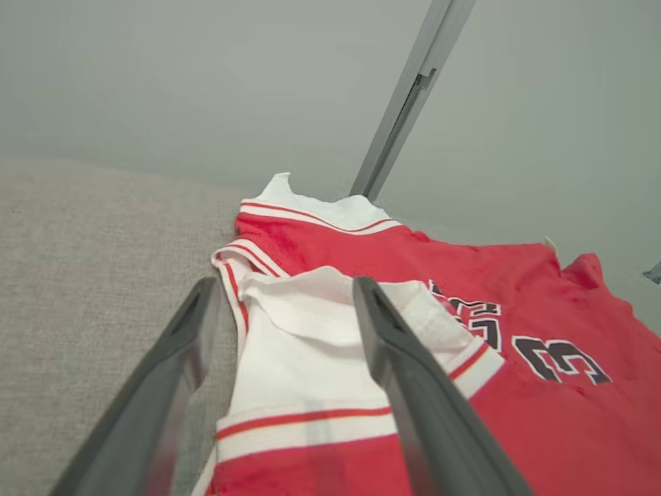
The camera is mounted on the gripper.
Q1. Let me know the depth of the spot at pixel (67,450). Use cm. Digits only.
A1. 11.4

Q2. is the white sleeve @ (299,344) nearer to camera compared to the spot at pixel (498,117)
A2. yes

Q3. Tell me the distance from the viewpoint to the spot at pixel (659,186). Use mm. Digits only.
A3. 861

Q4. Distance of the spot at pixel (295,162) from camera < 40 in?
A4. yes

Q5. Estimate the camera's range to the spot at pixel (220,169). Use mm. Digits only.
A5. 572

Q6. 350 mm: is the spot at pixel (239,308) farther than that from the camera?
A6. no

